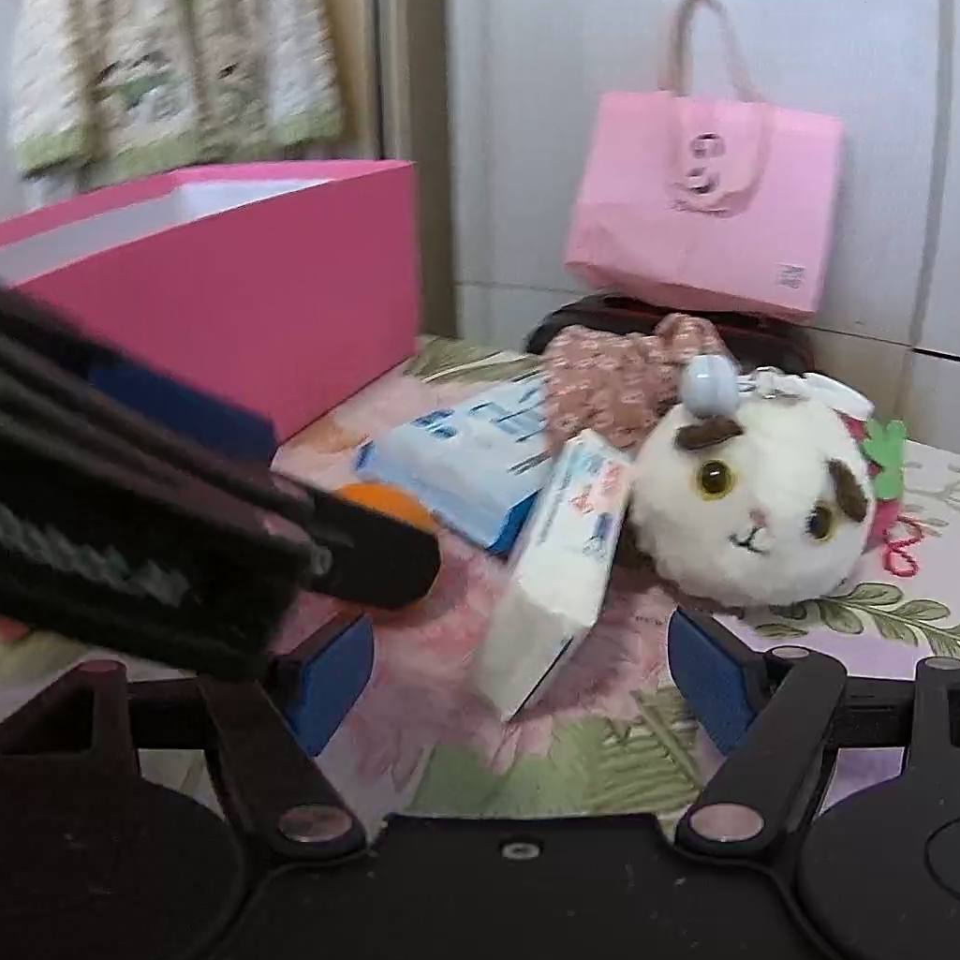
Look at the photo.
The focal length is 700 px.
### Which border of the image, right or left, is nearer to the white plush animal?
right

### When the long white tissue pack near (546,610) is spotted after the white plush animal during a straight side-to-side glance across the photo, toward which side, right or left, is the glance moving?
left

